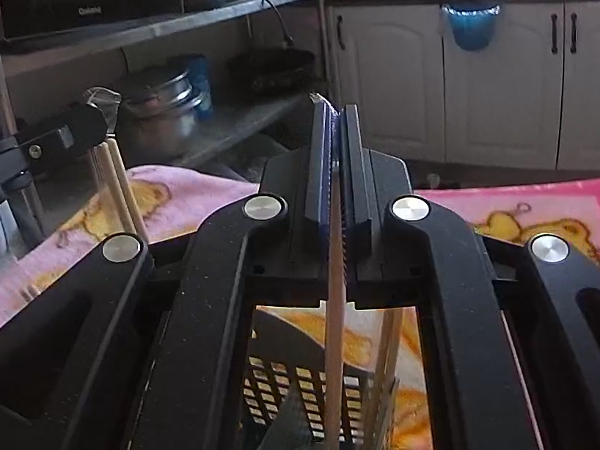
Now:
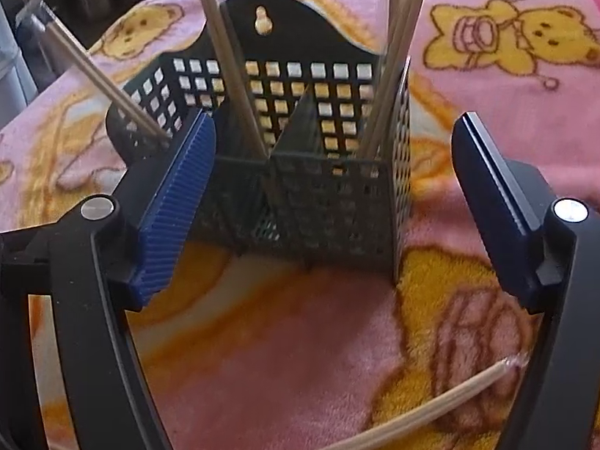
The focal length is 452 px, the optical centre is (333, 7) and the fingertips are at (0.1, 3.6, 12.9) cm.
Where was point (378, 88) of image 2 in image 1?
[365, 400]
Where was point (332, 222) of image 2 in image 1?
out of view
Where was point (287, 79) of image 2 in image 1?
[271, 372]
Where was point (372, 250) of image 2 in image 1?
out of view
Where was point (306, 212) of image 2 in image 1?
out of view
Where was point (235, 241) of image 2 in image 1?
out of view
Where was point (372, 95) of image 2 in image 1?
[359, 404]
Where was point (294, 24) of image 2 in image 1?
[274, 339]
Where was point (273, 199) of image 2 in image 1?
out of view
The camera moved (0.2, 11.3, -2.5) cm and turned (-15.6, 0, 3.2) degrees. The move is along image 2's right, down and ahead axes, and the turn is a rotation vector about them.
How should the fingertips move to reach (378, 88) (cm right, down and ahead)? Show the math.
In image 1: (365, 400)
Lens distortion: too large to triangulate
Depth by eye: about 24.6 cm
Right of the camera = (x - centre x) * depth / focal length = (378 - 333) * 24.6 / 452 = 2.4 cm
Down from the camera = (y - centre y) * depth / focal length = (88 - 7) * 24.6 / 452 = 4.4 cm
Offset = (right, down, depth) - fingertips = (2.4, 4.4, 24.6) - (0.1, 3.6, 12.9) = (2.3, 0.8, 11.7) cm
Between the fingers? no
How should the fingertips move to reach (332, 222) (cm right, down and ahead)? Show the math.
In image 1: out of view, so can't triangulate
Depth by eye: about 23.2 cm
Right of the camera: about 0.0 cm
Down from the camera: about 12.0 cm
Offset = (right, down, depth) - fingertips = (0.0, 12.0, 23.2) - (0.1, 3.6, 12.9) = (-0.1, 8.4, 10.3) cm
Between the fingers? no
